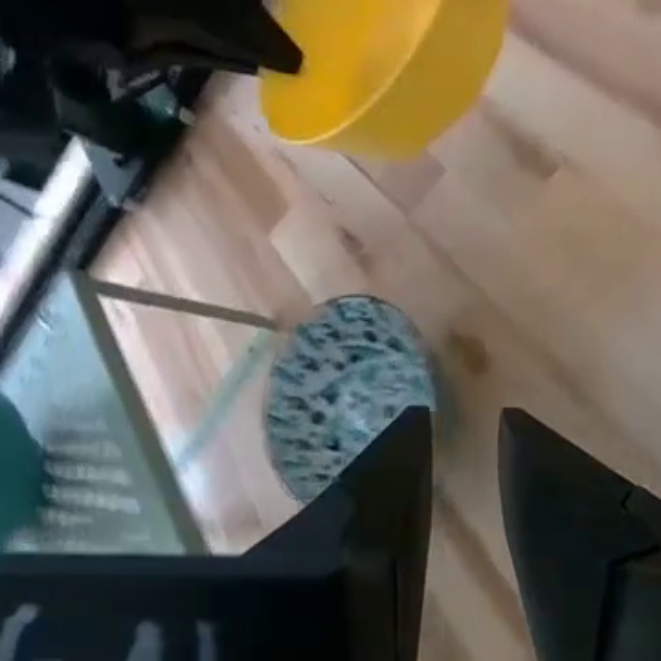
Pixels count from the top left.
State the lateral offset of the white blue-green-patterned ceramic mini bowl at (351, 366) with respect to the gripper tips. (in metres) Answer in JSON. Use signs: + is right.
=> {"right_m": -0.055}
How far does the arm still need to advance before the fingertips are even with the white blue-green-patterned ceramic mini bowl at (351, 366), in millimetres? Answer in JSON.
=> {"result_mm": 256}
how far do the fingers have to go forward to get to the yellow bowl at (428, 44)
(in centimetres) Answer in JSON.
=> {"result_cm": 13.0}
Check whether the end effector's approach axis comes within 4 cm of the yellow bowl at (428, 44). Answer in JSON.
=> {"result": false}
